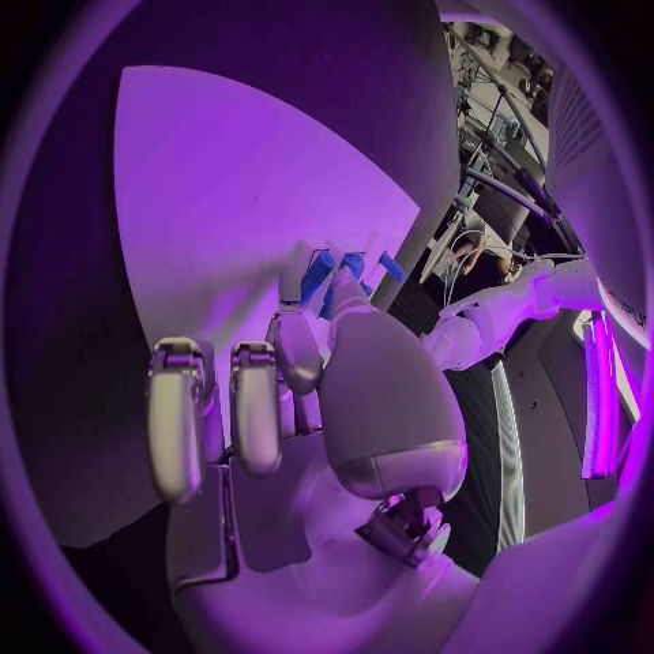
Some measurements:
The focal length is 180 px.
Q: Which is closer to where the photo was taken from, pixel (401,228) or pixel (455,175)?
[A] pixel (455,175)
[B] pixel (401,228)
A: [B]
Q: Give me the depth of pixel (225,326).
[A] 12.3 cm
[B] 8.3 cm
A: [A]
Q: For pixel (335,184) and pixel (255,141), how much farther from the camera is the first?
[A] 1.6 cm
[B] 2.9 cm
[C] 9.4 cm
[D] 5.3 cm
A: [D]
Q: how far pixel (335,184) from pixel (226,324)
[A] 11.4 cm
[B] 6.7 cm
A: [A]
Q: Estimate depth: pixel (226,324).
[A] 17.7 cm
[B] 12.3 cm
A: [B]
